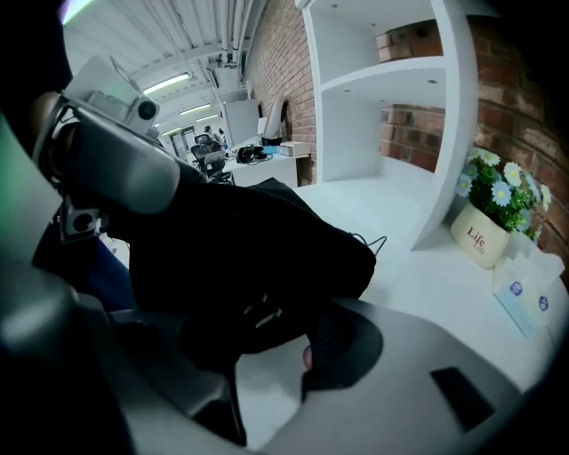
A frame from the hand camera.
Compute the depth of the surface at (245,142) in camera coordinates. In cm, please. approximately 111.3 centimeters
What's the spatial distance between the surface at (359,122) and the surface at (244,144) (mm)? approximately 1115 millimeters
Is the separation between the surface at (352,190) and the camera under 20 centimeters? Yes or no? no
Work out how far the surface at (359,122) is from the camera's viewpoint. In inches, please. approximately 11.3 inches
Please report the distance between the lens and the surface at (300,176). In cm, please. approximately 121.3 centimeters
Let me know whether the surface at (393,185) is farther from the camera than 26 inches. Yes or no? no
